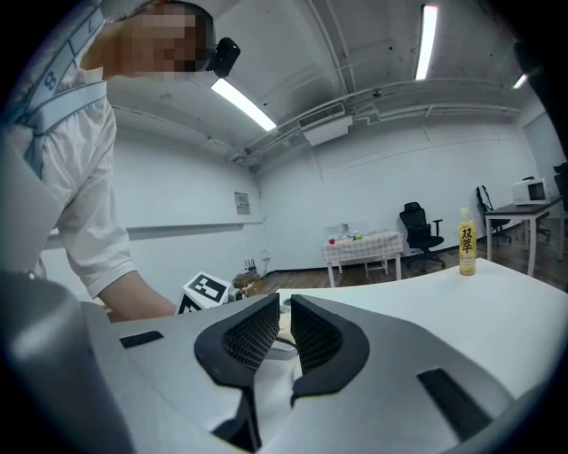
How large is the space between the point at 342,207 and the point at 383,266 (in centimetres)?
139.5

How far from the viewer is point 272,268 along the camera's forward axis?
351.7 cm

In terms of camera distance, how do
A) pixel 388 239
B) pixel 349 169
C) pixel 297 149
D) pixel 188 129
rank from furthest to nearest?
pixel 297 149, pixel 349 169, pixel 188 129, pixel 388 239

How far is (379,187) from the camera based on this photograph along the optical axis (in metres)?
2.246

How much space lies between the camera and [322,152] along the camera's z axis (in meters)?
2.705

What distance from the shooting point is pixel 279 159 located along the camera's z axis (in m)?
3.171

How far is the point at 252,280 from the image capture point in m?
2.581

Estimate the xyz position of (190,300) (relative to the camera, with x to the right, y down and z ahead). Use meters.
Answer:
(-0.134, 0.102, 0.153)

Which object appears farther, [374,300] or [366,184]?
[366,184]

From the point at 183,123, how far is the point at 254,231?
2.608 m

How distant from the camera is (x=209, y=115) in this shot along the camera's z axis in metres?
1.695

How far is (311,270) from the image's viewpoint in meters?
3.011

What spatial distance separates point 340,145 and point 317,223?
5.896 ft

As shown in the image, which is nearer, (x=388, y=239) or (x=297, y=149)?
(x=388, y=239)

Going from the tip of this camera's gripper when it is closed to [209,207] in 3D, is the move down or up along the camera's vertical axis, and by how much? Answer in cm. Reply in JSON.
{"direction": "up", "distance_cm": 44.0}

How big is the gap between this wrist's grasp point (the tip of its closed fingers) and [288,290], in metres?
0.545

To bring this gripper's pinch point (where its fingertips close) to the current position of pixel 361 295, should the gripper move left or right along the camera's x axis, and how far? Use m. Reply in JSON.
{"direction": "right", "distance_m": 0.277}

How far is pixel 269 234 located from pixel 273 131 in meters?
2.430

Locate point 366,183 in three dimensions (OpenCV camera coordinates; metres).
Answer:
(1.611, -0.875, 2.359)

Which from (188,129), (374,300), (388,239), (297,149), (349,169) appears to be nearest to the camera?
(374,300)

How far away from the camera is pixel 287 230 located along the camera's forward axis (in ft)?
10.602

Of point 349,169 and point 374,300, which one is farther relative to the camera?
point 349,169

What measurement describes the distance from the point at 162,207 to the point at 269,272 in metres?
2.744

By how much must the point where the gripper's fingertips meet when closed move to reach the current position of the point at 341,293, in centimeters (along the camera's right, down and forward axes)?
(22.5, 20.0, 36.2)

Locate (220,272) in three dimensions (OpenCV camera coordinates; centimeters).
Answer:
(-121.1, 84.3, 231.3)

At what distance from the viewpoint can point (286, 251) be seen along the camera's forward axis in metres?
3.291

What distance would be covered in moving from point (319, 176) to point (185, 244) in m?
2.904
